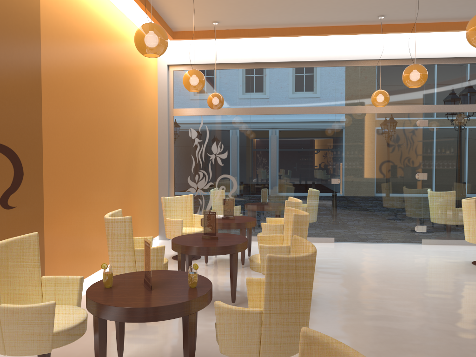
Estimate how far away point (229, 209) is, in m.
6.414
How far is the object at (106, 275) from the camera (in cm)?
289.7
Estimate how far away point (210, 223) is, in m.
4.722
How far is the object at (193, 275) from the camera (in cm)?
290.0
